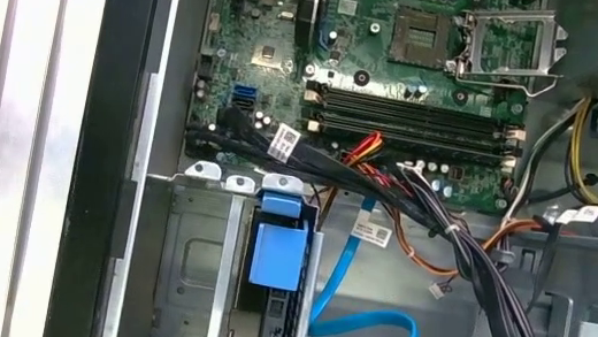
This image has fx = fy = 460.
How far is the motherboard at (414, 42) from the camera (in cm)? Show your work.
Physical size ≈ 24.4 cm
Endpoints: (212, 0), (546, 70)
Size in pixels = √((546 - 212)² + (70 - 0)²) = 341 px
Depth = focal length · physical size / size in pixels = 460 · 24.4 / 341 = 32.9 cm
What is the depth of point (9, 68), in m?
0.353
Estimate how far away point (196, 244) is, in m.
0.348
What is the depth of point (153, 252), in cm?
31.4
